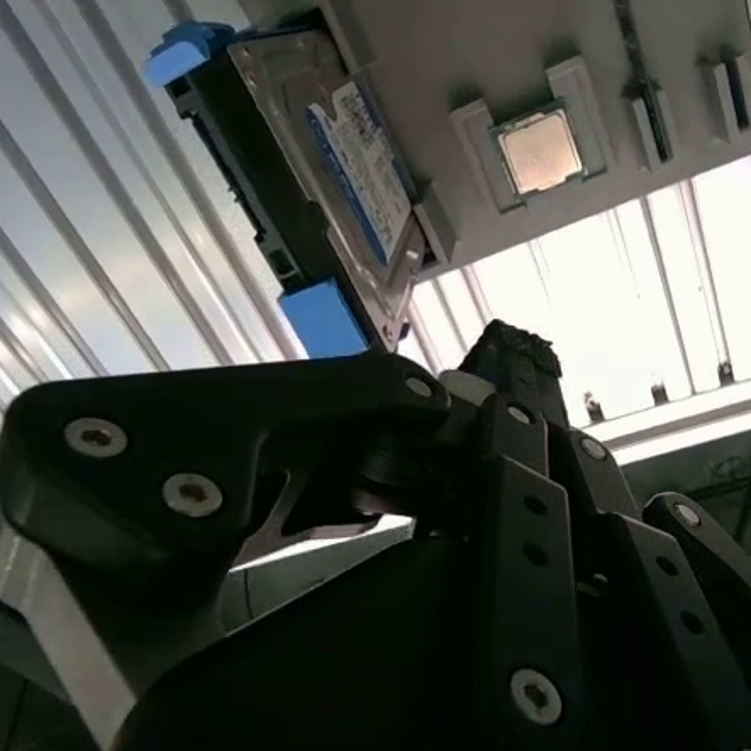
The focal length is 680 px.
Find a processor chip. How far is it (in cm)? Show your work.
Pixel: (538, 148)
Edges: (527, 115), (552, 187)
Size in pixels = √((552 - 527)² + (187 - 115)²) = 76 px
Physical size ≈ 3.5 cm
Distance from the camera = focal length × physical size / size in pixels = 680 × 3.5 / 76 = 31.3 cm
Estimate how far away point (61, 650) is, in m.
0.069
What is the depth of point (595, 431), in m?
0.424
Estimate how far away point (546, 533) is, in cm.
8.8
